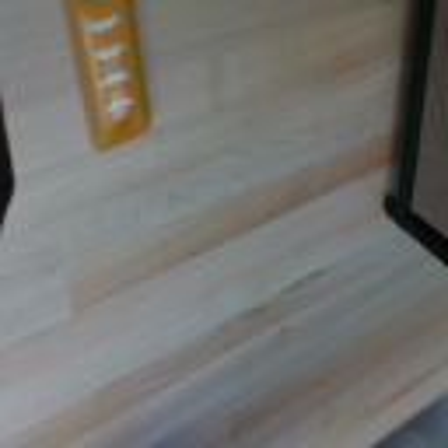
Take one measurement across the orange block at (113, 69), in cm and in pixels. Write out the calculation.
True size ≈ 4.6 cm
Edge pixels: (82, 76), (140, 65)
Size in the image = √((140 − 82)² + (76 − 65)²) = 59 px
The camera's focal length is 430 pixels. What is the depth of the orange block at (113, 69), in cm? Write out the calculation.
Depth = focal length × true size / size in the image = 430 × 4.6 / 59 = 33.5 cm
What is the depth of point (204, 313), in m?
0.485
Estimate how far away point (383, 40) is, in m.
0.479
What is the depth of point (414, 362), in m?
0.697
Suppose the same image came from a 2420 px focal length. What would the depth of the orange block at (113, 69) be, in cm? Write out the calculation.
Depth = focal length × true size / size in the image = 2420 × 4.6 / 59 = 188.7 cm
